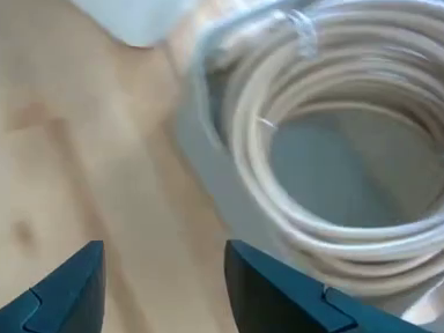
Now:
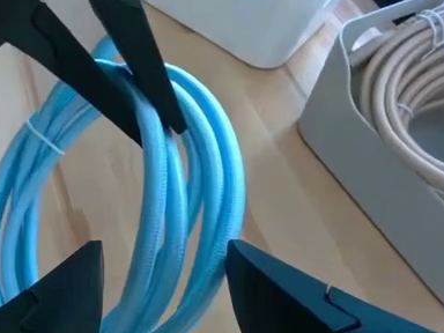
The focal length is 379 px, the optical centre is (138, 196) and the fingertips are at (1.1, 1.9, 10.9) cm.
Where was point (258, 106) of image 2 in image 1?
[128, 96]
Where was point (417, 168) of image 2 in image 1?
[262, 214]
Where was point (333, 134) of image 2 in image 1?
[196, 147]
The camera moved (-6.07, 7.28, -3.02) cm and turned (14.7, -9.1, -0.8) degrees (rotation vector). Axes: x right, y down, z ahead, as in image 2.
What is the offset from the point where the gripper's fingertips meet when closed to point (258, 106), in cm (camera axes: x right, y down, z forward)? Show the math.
Same point in image 1: (128, 96)
Lens distortion: small
Corrected for the turn = (128, 96) rotated by (-14.7, 9.1, 0.8) degrees = (189, 196)
Disparity in y = 196 − 106 = 90 px
Pixels from centre = 196 − 196 = 0 px
Depth = (focal length × move down − pixels from centre × move ahead) ÷ disparity = (379 × 7.28 − 0 × (-3.02)) ÷ 90 = (2759.12 − 0) ÷ 90 = 2759.12 ÷ 90 = 30.7 cm
Right of the camera = (x − centre x) × depth ÷ focal length = (258 − 138) × 30.7 ÷ 379 = 9.7 cm
Down from the camera = (y − centre y) × depth ÷ focal length = (106 − 196) × 30.7 ÷ 379 = -7.3 cm
Offset = (right, down, depth) − fingertips = (9.7, -7.3, 30.7) − (1.1, 1.9, 10.9) = (8.6, -9.2, 19.8) cm
Between the fingers? no
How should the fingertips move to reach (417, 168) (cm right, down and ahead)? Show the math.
Same point in image 1: (262, 214)
Lens distortion: small
Corrected for the turn = (262, 214) rotated by (-14.7, 9.1, 0.8) degrees = (340, 323)
Disparity in y = 323 − 168 = 155 px
Pixels from centre = 323 − 196 = 127 px
Depth = (focal length × move down − pixels from centre × move ahead) ÷ disparity = (379 × 7.28 − 127 × (-3.02)) ÷ 155 = (2759.12 − (-383.54)) ÷ 155 = 3142.66 ÷ 155 = 20.3 cm
Right of the camera ≈ 15.2 cm
Down from the camera ≈ -1.5 cm
Offset = (right, down, depth) − fingertips = (15.2, -1.5, 20.3) − (1.1, 1.9, 10.9) = (14.1, -3.4, 9.4) cm
Between the fingers? no
